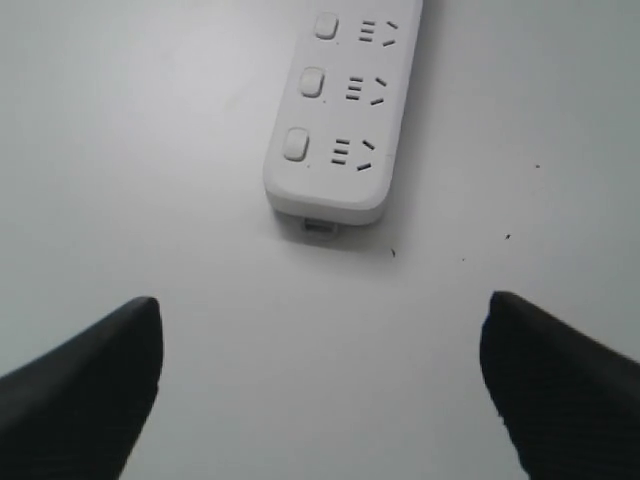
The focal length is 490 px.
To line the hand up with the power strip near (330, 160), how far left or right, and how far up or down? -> Right by 0.5 centimeters, up by 0.6 centimeters.
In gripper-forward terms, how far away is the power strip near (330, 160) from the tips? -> ~16.4 centimeters.
